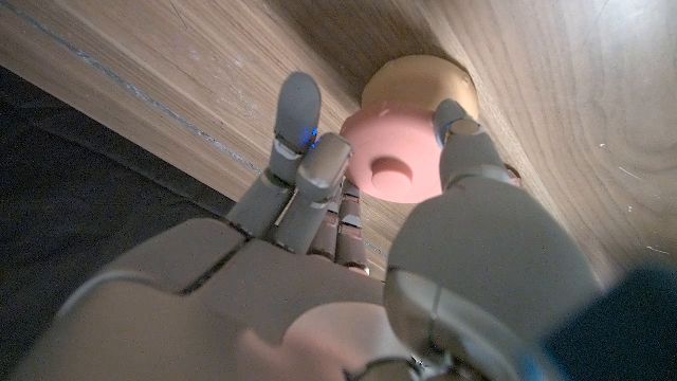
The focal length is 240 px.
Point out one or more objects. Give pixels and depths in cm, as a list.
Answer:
- wider orange disk (417, 78): 15.5 cm
- pink disk (394, 159): 13.4 cm

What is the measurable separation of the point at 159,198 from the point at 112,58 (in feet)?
1.035

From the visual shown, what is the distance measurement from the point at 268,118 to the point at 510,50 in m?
0.238

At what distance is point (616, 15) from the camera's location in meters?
0.119

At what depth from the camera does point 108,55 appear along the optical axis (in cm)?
29.2

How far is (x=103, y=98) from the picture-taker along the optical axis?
1.301 ft

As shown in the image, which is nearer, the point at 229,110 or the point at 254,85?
the point at 254,85

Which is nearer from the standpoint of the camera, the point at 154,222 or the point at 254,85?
the point at 254,85

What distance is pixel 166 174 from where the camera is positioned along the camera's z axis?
552 millimetres

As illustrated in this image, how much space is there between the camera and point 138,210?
50.8cm

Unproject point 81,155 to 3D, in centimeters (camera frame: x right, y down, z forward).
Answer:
(-52.2, -8.1, 47.3)

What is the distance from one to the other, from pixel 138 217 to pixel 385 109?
1.976ft

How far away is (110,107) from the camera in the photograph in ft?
1.351

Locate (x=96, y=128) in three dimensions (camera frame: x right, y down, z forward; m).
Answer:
(-0.514, -0.136, 0.495)

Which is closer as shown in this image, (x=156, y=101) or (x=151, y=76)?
(x=151, y=76)

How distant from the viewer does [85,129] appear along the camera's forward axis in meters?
0.484

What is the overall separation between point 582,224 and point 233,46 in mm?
388

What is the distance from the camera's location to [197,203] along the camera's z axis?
578 millimetres
